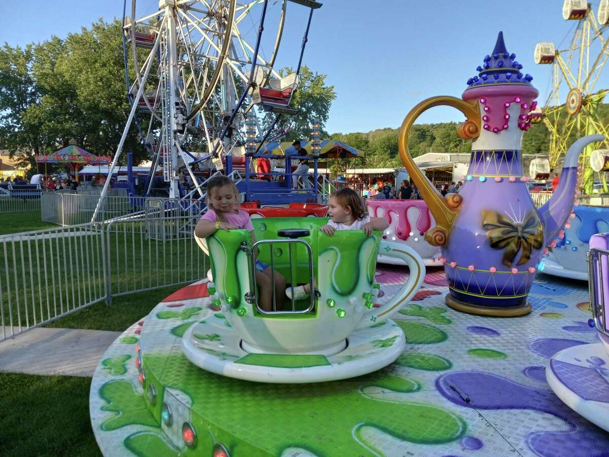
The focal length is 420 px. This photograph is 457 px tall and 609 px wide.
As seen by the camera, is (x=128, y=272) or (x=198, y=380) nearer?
(x=198, y=380)

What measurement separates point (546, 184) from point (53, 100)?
3363 centimetres

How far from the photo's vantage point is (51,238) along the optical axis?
3797 mm

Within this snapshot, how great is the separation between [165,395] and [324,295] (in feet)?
2.50

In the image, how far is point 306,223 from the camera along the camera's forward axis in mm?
2482

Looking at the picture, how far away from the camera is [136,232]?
29.5ft

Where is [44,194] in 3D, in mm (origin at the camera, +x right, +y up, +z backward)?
(-7492, 974, -12258)

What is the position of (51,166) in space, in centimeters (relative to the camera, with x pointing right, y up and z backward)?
(-2262, 551, -3797)

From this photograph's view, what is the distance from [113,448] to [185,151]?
43.6 feet

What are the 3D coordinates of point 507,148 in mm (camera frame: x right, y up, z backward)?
(1304, 514, -2732)

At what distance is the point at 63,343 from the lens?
3.25 metres

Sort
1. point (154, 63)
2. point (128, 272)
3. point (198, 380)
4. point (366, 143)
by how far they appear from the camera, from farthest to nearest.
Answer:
point (366, 143) → point (154, 63) → point (128, 272) → point (198, 380)

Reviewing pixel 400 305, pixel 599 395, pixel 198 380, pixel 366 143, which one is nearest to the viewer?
pixel 599 395

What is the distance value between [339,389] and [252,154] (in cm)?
790

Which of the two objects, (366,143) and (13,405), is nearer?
(13,405)

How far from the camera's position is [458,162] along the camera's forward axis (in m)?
38.6

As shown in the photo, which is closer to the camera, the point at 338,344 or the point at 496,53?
the point at 338,344

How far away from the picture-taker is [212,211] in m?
2.24

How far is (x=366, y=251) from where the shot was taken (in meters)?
1.86

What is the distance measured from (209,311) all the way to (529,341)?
1.96 metres

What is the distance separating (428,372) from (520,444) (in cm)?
55

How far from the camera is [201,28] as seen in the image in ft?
47.3

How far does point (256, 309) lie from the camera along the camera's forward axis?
5.96ft
